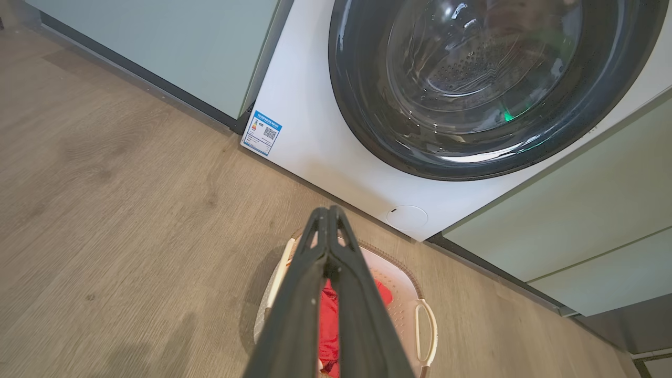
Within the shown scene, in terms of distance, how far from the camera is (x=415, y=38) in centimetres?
43.5

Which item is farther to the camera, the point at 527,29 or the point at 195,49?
the point at 195,49

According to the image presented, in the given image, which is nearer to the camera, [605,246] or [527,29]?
[527,29]

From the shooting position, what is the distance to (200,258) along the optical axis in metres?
0.478

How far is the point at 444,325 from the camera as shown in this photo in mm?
688

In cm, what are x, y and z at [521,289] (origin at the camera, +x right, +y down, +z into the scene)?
(72.1, 42.0, 97.2)

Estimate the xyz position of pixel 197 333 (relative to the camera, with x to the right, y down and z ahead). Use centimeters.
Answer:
(-22.3, 24.7, 40.8)

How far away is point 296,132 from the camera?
23.33 inches

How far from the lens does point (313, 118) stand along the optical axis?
559 mm

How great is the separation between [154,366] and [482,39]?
2.358ft

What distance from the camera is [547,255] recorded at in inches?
30.22

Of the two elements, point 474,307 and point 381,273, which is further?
point 474,307

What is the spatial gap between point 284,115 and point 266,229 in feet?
0.851

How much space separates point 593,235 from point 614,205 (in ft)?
0.426

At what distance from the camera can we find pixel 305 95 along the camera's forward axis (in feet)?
1.718

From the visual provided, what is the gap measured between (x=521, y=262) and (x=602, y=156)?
0.437 m

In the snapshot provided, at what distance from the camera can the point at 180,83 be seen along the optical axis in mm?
576

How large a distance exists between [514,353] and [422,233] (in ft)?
1.564

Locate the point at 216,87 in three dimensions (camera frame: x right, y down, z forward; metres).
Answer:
(-0.262, -0.207, 0.565)

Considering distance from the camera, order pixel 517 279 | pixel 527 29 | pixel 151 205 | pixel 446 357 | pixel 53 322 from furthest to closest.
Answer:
pixel 517 279 > pixel 446 357 > pixel 151 205 > pixel 527 29 > pixel 53 322

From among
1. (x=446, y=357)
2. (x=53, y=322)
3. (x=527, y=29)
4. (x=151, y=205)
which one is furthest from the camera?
(x=446, y=357)

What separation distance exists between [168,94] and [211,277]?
1.643 ft

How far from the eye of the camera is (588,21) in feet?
1.150
